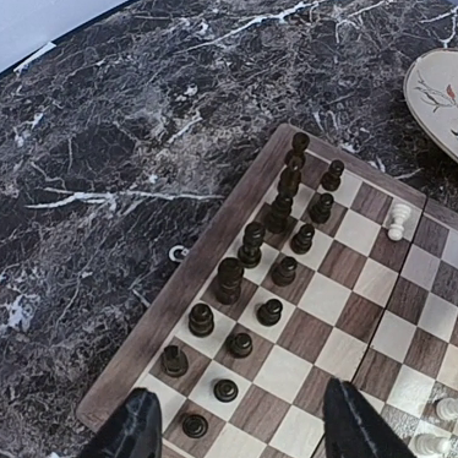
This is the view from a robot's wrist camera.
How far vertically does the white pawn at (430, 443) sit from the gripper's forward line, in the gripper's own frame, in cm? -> 16.8 down
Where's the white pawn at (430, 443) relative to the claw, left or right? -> right
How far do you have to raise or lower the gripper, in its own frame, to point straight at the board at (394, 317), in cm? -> 11.5 down
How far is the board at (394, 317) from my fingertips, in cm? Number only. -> 22.2
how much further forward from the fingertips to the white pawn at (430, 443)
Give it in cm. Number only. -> 7.3
